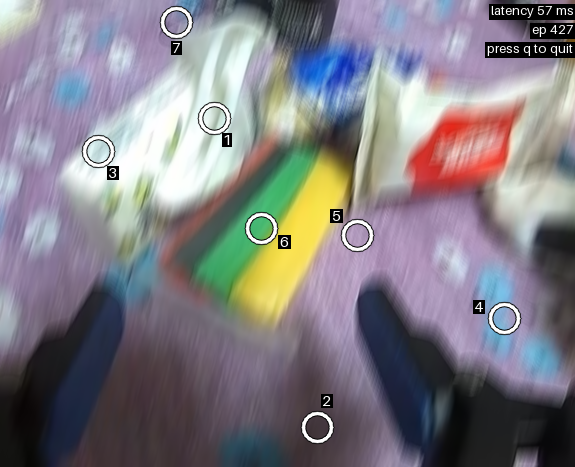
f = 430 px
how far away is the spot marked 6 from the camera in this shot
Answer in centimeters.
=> Roughly 16.5 centimeters.
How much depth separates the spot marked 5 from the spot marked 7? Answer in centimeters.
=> Roughly 8.0 centimeters.
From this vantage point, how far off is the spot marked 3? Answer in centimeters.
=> Roughly 13.2 centimeters.
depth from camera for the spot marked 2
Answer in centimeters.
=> Roughly 14.1 centimeters.
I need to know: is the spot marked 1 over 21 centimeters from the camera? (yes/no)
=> No.
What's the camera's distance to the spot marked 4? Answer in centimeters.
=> Roughly 17.3 centimeters.
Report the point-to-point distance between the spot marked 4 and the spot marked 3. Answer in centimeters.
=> Roughly 17.6 centimeters.
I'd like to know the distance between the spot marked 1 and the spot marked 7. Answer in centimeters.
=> Roughly 16.2 centimeters.
